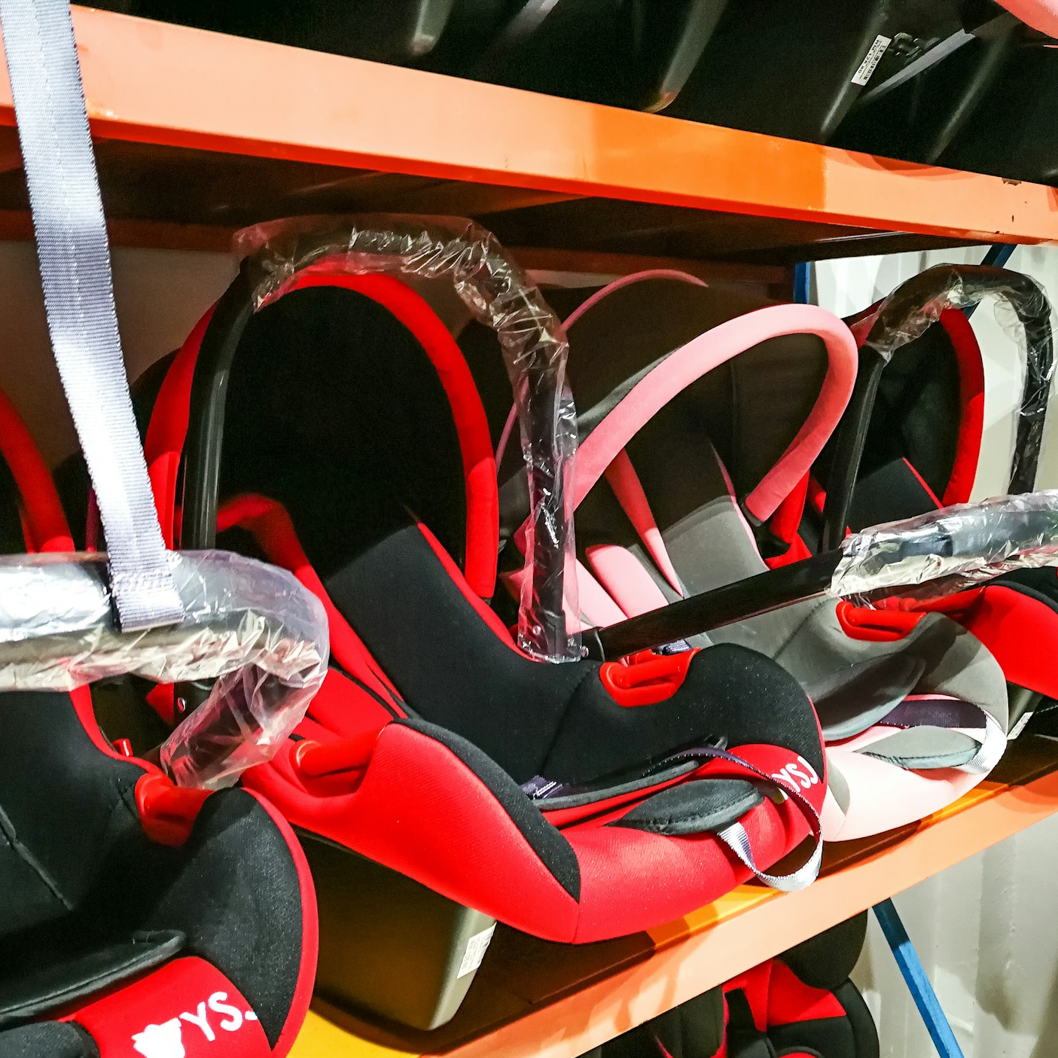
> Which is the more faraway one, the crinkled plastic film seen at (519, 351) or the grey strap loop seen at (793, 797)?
The crinkled plastic film
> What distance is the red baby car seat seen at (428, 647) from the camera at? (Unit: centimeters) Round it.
About 112 cm
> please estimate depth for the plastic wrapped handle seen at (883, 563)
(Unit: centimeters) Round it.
About 99 cm
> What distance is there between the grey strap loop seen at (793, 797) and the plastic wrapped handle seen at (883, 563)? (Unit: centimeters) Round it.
About 20 cm
